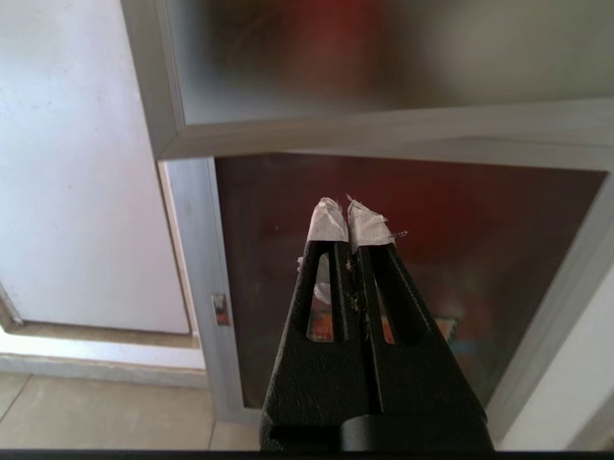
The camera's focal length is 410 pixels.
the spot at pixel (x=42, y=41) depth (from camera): 72.9 cm.
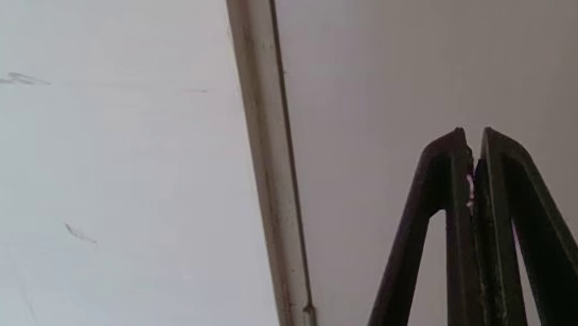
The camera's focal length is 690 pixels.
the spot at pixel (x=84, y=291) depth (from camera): 95.3 cm.
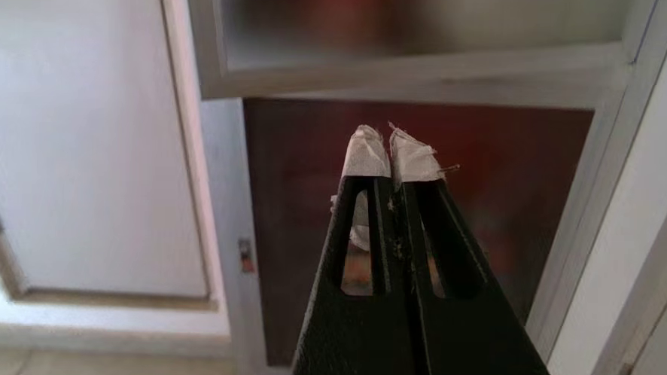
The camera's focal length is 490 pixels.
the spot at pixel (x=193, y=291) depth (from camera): 134.4 cm.
